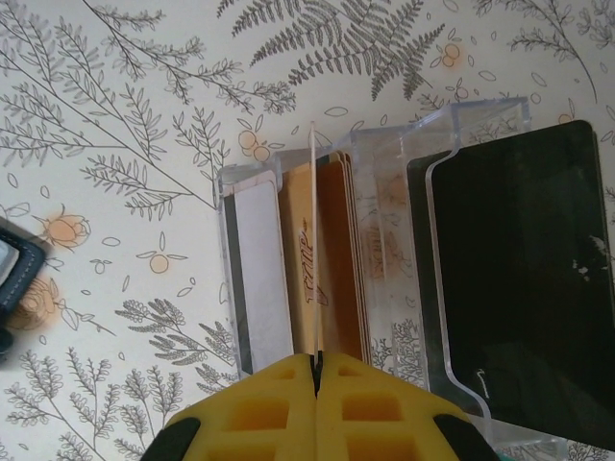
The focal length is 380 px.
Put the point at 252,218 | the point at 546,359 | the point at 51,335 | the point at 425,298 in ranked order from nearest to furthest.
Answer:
the point at 546,359 < the point at 425,298 < the point at 252,218 < the point at 51,335

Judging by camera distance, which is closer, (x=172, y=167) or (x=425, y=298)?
(x=425, y=298)

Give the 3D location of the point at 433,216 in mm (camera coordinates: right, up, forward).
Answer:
(40, 4, 122)

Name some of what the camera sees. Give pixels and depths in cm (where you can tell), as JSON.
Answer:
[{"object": "clear tray", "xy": [384, 144]}, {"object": "thin tan credit card", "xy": [314, 241], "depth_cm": 13.2}]

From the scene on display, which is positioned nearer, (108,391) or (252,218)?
(252,218)

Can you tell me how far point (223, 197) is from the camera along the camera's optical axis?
19.0 centimetres

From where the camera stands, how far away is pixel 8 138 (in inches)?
7.10

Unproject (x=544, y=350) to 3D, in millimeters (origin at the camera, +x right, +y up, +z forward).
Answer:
(64, -33, 101)

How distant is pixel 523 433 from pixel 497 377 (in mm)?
17

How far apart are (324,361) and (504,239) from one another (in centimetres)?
6.3

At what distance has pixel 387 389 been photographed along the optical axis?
0.235 feet

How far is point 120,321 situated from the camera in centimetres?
18.5

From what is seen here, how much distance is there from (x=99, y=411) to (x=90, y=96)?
0.512ft

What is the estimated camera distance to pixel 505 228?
4.17 inches

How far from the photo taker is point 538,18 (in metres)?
0.217

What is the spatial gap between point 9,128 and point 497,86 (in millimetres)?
258

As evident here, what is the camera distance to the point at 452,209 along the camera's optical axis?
0.385ft

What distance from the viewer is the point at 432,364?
0.414 ft
